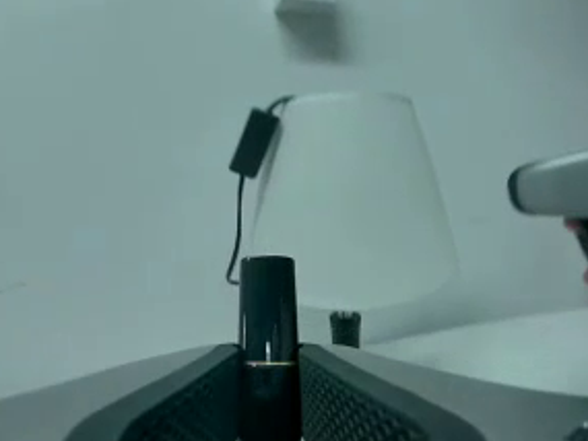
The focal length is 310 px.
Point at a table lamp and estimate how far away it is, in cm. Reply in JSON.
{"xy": [349, 200], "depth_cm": 24.0}
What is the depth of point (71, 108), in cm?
36.5
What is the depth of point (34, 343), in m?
0.355
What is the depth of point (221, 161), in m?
0.420
